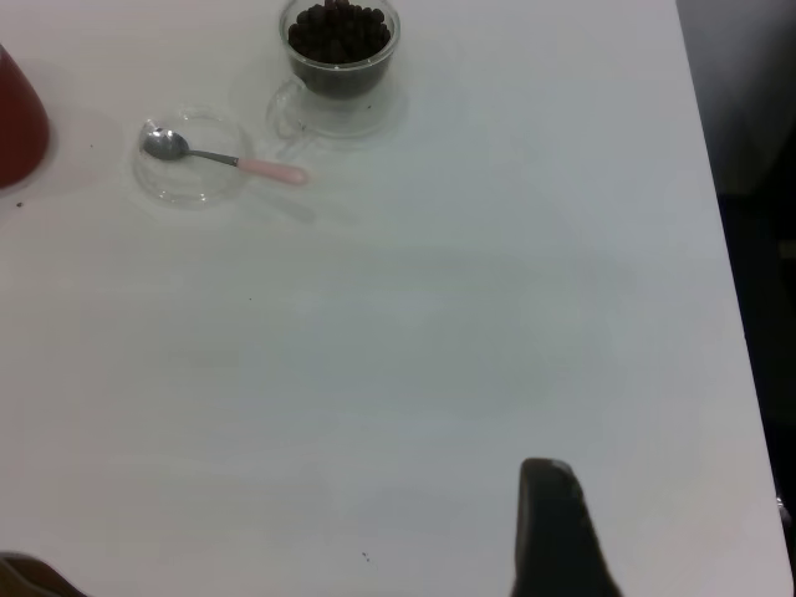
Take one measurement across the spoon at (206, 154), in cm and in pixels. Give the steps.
Actual span ≈ 12.7 cm
Edge pixels: (144, 139), (307, 180)
Span in pixels = √((307 - 144)² + (180 - 139)²) = 168 px
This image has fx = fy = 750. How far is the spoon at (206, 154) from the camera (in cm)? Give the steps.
Distance from the camera = focal length × actual span / span in pixels = 750 × 12.7 / 168 = 56.7 cm
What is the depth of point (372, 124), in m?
0.598
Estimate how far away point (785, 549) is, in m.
0.451
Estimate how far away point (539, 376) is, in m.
0.498
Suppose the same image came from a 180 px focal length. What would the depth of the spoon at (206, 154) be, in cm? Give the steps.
Distance from the camera = focal length × actual span / span in pixels = 180 × 12.7 / 168 = 13.6 cm
